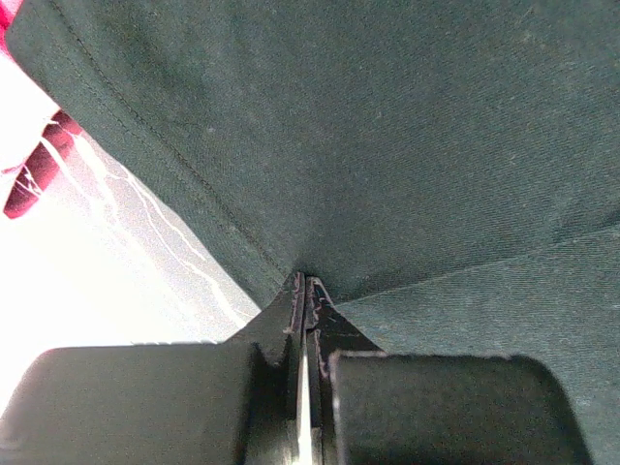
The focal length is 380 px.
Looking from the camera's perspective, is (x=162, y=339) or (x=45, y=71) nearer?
(x=45, y=71)

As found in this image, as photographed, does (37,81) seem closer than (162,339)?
Yes

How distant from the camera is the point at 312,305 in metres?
0.109

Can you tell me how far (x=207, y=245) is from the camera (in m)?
0.156

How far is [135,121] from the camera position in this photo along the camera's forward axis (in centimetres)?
13.8

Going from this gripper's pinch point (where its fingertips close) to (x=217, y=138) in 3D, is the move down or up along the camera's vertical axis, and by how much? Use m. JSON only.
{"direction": "up", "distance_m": 0.052}

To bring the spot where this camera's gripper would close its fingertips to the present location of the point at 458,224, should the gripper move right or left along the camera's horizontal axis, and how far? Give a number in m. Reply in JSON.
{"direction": "right", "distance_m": 0.044}

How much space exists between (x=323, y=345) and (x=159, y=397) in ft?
0.170

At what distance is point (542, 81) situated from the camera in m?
0.080

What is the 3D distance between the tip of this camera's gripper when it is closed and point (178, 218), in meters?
0.066

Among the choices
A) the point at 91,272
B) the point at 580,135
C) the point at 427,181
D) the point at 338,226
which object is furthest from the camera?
the point at 91,272

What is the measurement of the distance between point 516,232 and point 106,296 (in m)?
0.259

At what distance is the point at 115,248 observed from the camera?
8.39 inches

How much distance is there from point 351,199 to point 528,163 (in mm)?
49

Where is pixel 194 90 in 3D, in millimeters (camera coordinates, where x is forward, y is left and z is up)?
(120, 37, 46)

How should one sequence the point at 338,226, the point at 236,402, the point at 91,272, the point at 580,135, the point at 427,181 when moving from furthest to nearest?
the point at 91,272
the point at 338,226
the point at 427,181
the point at 580,135
the point at 236,402

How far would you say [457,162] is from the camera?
9.7cm

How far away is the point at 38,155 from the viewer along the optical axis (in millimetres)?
192

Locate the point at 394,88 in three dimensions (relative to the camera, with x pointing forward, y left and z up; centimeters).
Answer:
(9.4, -2.1, 3.7)

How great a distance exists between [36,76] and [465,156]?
156mm

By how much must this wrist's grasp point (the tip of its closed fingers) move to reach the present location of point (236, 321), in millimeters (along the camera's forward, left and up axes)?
(48, 37, -25)

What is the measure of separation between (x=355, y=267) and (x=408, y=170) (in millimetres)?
42

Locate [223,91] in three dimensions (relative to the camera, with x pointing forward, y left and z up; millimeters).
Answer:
(115, 27, 44)

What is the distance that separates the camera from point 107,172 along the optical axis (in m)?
0.173

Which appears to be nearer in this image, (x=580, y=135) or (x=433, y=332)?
(x=580, y=135)

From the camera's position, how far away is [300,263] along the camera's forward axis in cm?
14.3

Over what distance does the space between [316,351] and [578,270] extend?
2.89 inches
